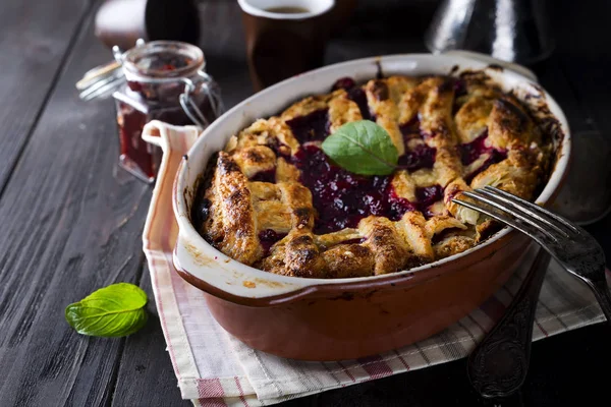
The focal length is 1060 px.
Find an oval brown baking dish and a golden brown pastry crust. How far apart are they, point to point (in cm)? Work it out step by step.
Oval brown baking dish: pixel (350, 298), depth ≈ 53.6 cm
Golden brown pastry crust: pixel (373, 231), depth ≈ 58.1 cm
Offset across the image ≈ 3.6 cm
Depth offset = 58.1 - 53.6 = 4.5 cm
Straight-line distance = √(offset across the image² + depth offset²) = √(3.6² + 4.5²) = 5.8 cm
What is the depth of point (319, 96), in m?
0.698
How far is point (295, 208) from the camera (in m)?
0.600
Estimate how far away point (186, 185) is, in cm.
60.4
